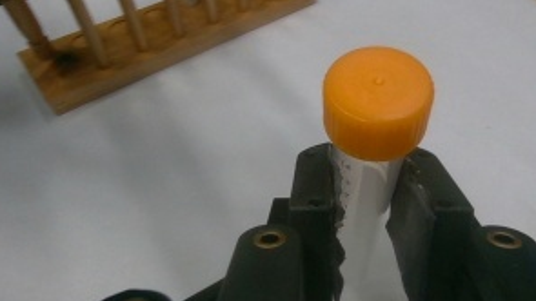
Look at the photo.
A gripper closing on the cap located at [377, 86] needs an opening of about 0.6 inches.
